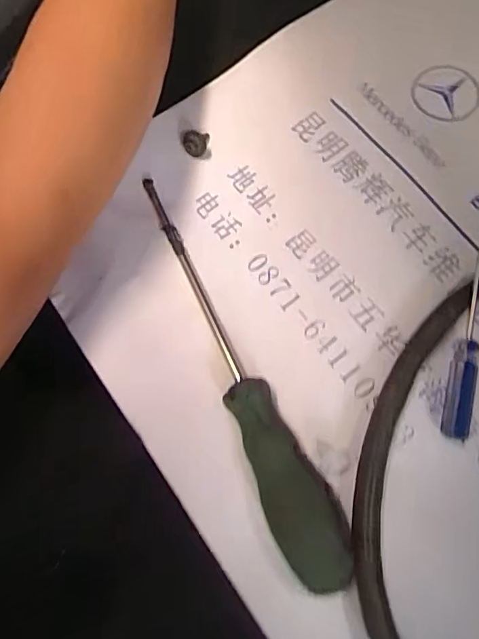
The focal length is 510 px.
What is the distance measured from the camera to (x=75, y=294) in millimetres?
300

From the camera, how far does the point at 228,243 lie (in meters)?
0.318

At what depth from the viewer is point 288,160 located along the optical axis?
330 mm

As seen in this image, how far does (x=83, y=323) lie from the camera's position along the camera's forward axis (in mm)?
292

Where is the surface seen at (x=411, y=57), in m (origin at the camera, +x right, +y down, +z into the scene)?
(0.116, -0.177, 0.344)

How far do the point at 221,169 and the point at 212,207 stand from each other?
28mm

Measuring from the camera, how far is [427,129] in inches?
12.89

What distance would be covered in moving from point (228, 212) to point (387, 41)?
16.6 centimetres

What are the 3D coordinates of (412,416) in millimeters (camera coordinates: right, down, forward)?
(95, 53, 278)

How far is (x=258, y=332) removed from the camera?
0.972ft

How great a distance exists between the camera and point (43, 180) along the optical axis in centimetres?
23.4

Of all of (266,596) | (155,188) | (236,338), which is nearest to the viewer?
(266,596)

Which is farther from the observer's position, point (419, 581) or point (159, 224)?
point (159, 224)

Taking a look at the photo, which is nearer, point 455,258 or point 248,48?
point 455,258

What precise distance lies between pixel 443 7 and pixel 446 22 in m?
0.014

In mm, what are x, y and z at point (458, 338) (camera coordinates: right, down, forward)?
(119, 10, 275)

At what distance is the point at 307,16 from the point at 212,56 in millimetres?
72

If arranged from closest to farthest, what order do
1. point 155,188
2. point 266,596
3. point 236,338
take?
point 266,596, point 236,338, point 155,188

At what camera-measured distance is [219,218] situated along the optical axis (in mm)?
324

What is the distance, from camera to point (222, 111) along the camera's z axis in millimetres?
345

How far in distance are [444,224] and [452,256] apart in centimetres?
2.1

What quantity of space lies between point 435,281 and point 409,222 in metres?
0.040

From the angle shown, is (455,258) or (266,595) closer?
(266,595)
